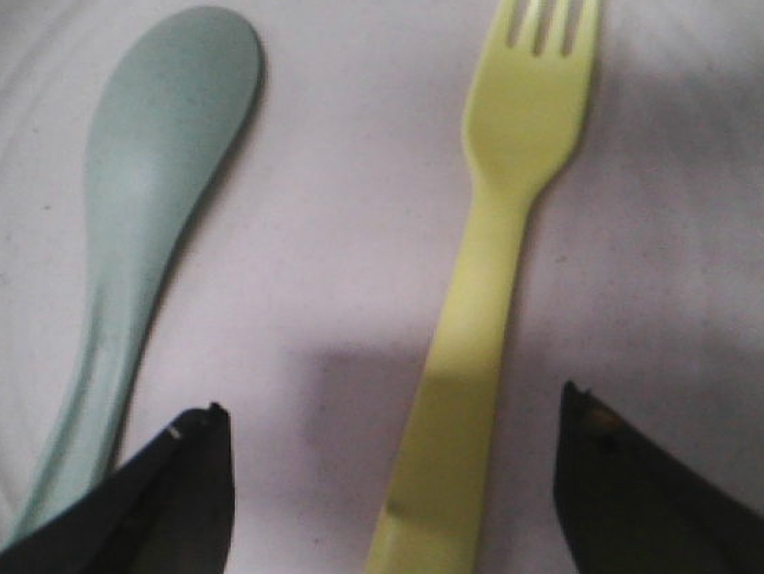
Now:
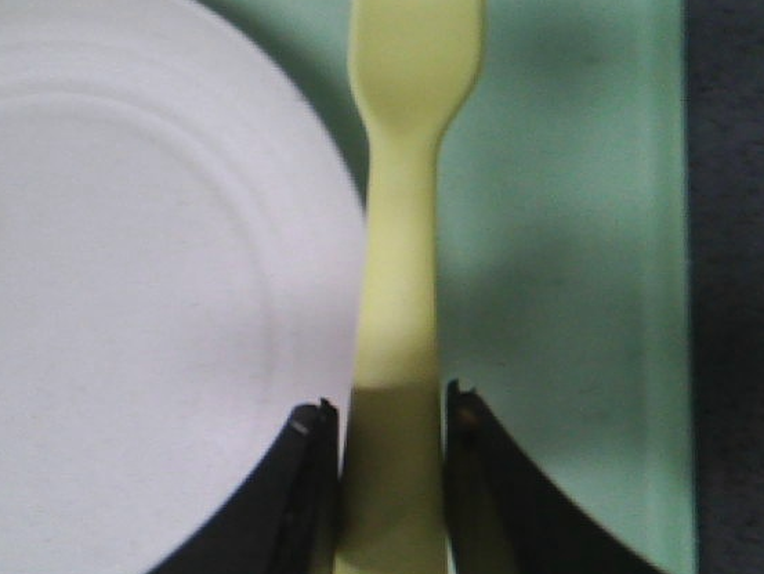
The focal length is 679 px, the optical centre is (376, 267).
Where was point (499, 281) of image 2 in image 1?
out of view
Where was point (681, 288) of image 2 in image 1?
out of view
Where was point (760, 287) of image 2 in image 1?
out of view
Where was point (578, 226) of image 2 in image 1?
out of view
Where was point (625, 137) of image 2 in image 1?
out of view
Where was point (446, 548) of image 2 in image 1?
on the gripper
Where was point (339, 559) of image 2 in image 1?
on the gripper
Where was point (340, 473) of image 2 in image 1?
on the gripper
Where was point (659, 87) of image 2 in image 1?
out of view
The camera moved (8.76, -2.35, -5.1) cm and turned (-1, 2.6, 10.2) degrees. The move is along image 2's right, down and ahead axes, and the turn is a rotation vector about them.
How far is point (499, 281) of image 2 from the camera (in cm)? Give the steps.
Same point in image 1: out of view, so can't triangulate
Depth ≈ 19.5 cm
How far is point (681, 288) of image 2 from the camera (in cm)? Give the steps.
Same point in image 1: out of view, so can't triangulate
Depth ≈ 18.7 cm
